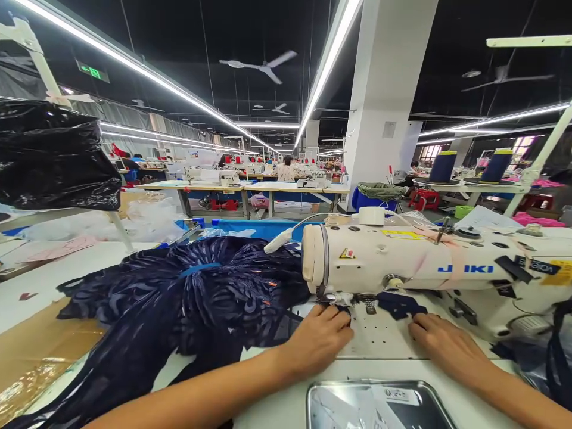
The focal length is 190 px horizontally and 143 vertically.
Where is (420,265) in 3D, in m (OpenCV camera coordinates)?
(0.172, 0.087, 0.229)

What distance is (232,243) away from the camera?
51.3 centimetres

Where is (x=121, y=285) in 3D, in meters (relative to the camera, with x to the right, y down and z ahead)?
(-0.292, 0.168, 0.356)

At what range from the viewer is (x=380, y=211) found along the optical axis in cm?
30.2

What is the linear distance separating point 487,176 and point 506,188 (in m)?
0.064

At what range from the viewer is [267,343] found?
308mm

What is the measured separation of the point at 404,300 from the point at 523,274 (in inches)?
8.90

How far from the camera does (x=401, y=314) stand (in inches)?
14.15

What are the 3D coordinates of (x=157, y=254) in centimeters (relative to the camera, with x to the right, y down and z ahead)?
(-28.8, 11.9, 44.7)

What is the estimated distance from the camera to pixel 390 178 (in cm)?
284.3

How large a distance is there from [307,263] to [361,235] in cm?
9.1

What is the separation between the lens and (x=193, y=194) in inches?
97.33

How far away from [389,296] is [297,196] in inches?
86.00

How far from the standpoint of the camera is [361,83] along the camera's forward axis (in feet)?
7.386

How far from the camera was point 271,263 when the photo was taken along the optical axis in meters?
0.423

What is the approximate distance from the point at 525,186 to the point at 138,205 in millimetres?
1266

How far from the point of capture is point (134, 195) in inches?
42.05
